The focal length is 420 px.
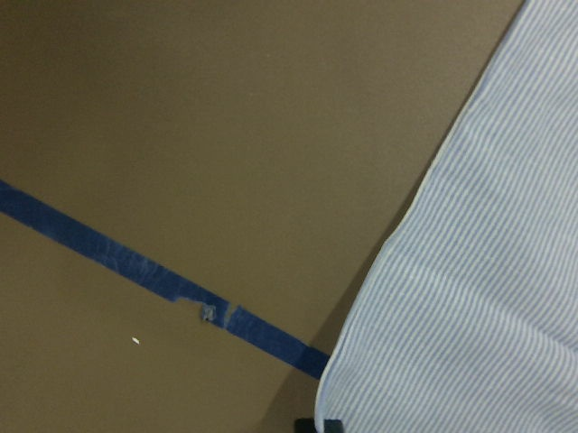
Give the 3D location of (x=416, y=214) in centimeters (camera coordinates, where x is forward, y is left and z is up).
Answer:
(16.5, -5.0, 0.2)

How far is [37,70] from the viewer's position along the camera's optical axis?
0.493 ft

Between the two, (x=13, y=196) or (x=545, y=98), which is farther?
(x=545, y=98)

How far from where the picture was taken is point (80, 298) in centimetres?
15.2

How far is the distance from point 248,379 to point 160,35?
0.435ft

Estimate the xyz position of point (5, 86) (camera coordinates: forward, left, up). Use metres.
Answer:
(0.149, 0.101, 0.048)

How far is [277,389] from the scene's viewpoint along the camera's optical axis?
160 millimetres

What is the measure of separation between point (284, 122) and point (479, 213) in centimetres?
8.5

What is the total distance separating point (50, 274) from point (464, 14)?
0.614ft

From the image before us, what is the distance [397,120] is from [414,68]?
0.072 ft

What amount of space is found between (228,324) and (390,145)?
93 millimetres

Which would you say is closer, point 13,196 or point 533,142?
point 13,196

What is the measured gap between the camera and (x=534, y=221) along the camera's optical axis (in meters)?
0.169

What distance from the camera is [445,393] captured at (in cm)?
16.6

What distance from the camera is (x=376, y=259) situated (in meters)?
0.164

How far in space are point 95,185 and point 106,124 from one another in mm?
23

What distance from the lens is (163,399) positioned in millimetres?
155

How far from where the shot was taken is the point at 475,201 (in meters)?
0.167

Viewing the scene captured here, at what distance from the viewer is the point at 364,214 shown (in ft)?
0.538

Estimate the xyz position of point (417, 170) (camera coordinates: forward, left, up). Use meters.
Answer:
(0.166, -0.051, 0.019)
